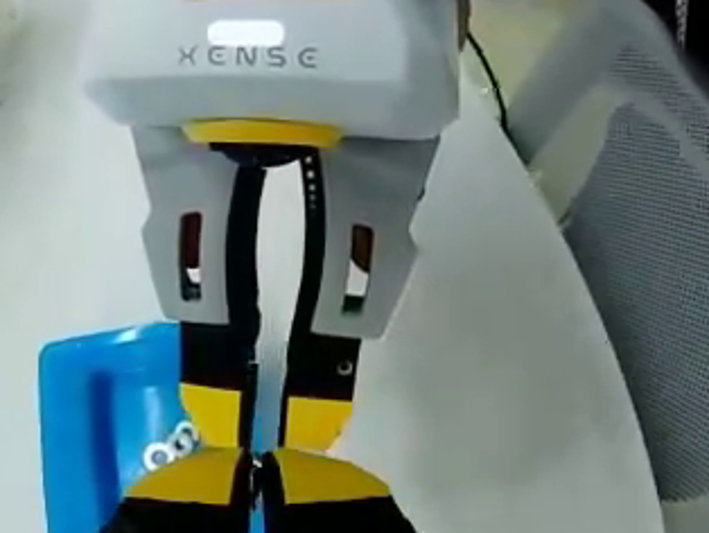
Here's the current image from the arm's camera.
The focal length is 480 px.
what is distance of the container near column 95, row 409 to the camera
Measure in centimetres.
26.2 centimetres.
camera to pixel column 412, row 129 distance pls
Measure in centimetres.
7.7 centimetres.
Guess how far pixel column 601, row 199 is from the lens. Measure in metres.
0.348 metres from the camera.
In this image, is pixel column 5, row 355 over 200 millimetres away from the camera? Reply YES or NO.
YES
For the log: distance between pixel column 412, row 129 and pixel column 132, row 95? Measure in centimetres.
Approximately 4.5 centimetres.
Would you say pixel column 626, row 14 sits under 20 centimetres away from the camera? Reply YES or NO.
NO
